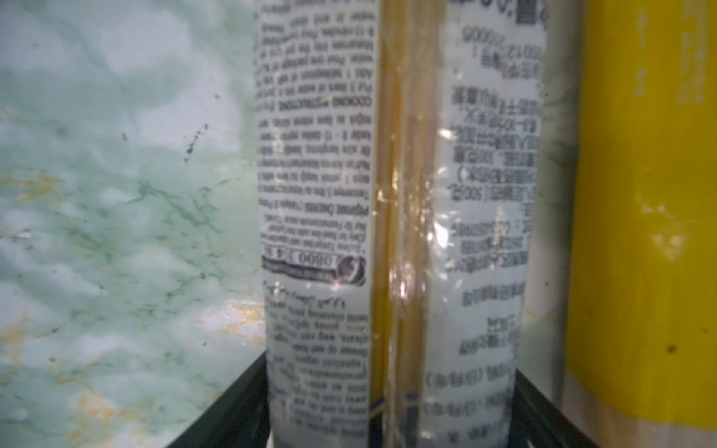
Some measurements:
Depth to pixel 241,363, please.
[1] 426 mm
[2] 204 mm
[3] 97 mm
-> [3] 97 mm
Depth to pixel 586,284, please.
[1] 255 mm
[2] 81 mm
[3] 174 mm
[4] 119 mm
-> [2] 81 mm
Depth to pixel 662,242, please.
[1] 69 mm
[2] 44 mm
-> [1] 69 mm
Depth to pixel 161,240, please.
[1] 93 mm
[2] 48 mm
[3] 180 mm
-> [1] 93 mm
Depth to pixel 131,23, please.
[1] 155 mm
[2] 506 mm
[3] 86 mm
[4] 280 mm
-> [3] 86 mm
